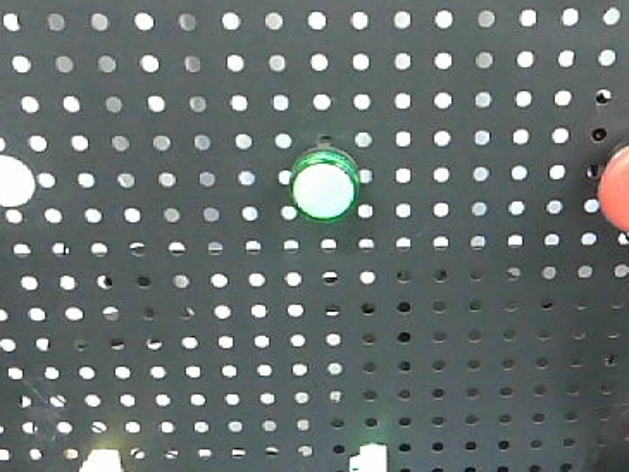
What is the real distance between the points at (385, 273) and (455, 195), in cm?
4.7
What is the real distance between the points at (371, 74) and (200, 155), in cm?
7.5
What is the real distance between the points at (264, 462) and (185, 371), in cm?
6.2
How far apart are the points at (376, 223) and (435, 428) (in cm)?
11.1
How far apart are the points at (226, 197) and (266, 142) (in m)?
0.029
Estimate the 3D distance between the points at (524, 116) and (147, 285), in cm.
17.4
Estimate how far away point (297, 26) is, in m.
0.316
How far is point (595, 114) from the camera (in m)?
0.336
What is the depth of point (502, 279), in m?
0.367
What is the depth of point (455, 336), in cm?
37.9
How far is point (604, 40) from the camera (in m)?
0.323
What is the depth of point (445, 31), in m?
0.320
